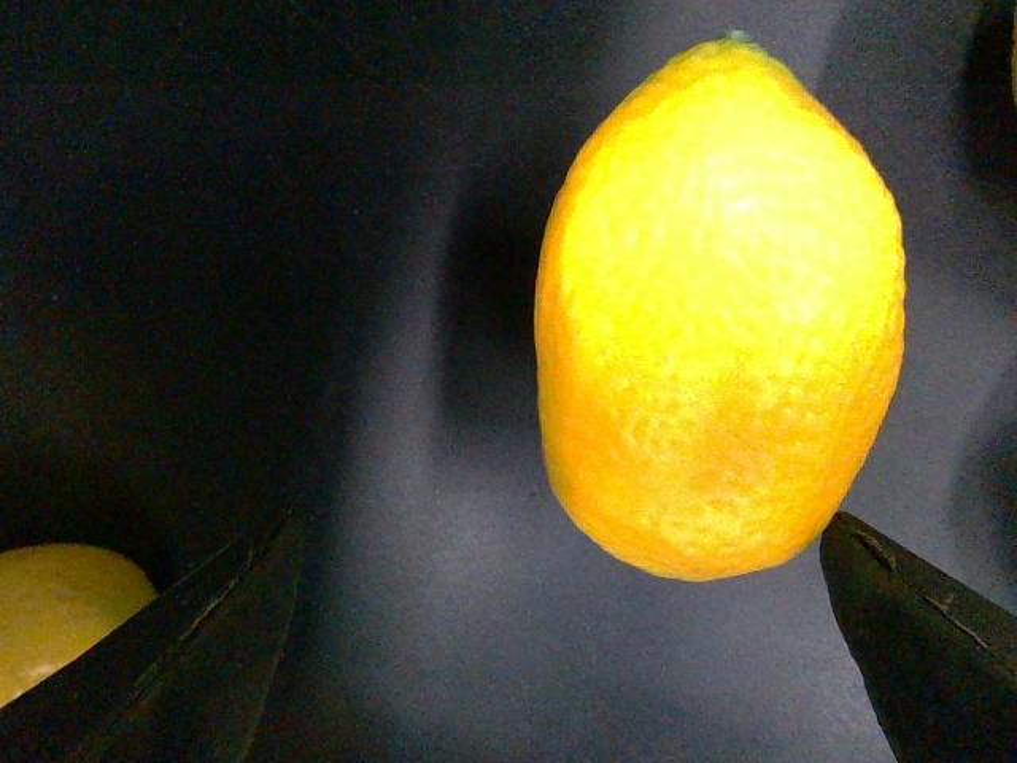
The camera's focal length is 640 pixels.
Q: Could you tell me how long the lemon is in the real world? Round it. Tell me briefly.
A: About 0.08 m, I think.
Q: Does a 0.1 m opening suffice to grasp the lemon across its width?
A: yep
Q: Tell me how far into the scene the lemon sits, measured from the camera. Round it. Tell me briefly.
A: Estimated at 0.08 m.
